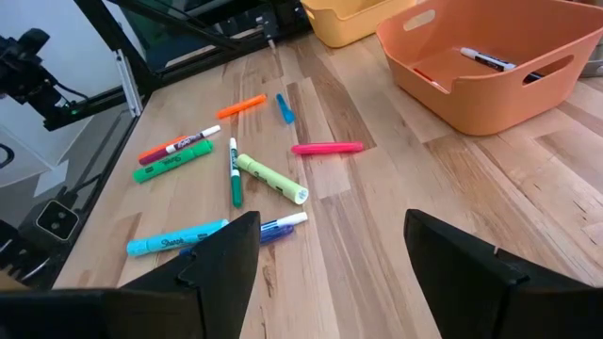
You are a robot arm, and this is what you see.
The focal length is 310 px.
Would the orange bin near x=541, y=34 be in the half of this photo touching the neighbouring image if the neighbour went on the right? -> yes
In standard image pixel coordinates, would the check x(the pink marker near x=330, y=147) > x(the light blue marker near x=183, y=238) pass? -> yes
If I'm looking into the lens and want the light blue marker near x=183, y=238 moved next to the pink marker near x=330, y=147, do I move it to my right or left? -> left
